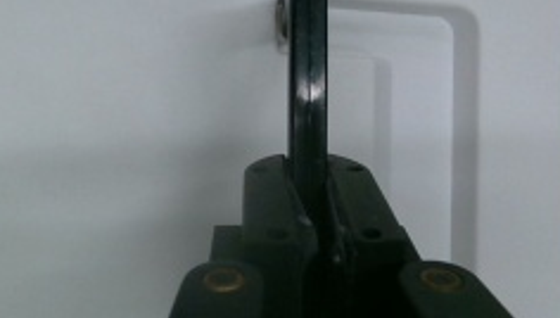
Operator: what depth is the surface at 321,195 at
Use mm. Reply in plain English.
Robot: From the viewpoint of this photo, the surface at 321,195 is 99 millimeters away.
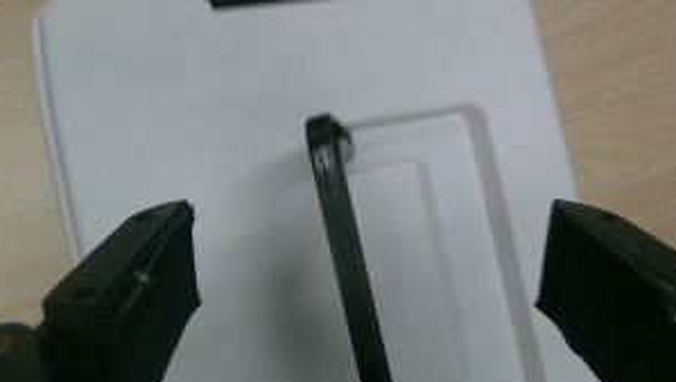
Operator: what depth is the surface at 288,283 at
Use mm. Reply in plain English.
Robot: From the viewpoint of this photo, the surface at 288,283 is 154 millimeters away.
